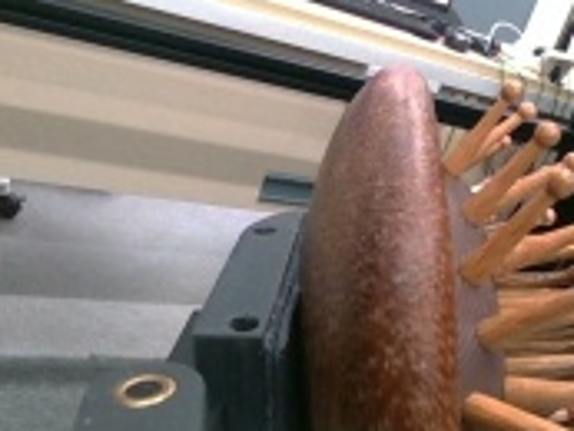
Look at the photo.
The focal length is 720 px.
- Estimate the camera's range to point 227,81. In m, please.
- 1.34 m
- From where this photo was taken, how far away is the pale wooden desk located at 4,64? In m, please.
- 1.22 m
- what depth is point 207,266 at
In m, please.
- 1.88 m
